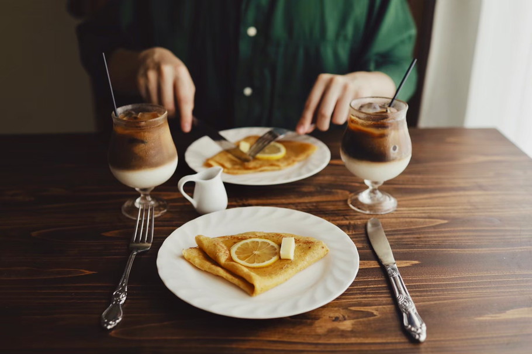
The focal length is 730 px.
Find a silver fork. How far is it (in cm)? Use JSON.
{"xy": [136, 248], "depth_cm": 89.3}
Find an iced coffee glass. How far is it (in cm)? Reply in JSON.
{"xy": [375, 149], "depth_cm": 96.9}
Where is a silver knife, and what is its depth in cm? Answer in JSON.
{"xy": [396, 281], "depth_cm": 83.0}
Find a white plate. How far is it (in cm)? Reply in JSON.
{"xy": [276, 298], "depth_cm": 79.4}
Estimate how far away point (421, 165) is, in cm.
114.0
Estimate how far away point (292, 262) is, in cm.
82.8
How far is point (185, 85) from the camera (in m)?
1.149
